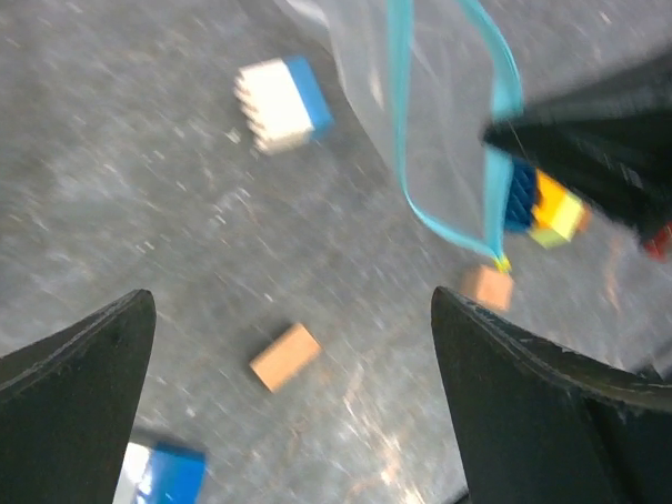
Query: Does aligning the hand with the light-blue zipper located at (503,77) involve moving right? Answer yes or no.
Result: Yes
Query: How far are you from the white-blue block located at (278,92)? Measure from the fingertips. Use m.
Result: I'd put it at 0.288 m.
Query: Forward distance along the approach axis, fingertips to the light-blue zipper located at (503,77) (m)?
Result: 0.113 m.
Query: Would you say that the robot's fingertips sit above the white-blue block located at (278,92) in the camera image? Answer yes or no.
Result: No.
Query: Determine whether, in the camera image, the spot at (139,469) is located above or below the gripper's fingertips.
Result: The spot at (139,469) appears below the gripper's fingertips in the camera image.
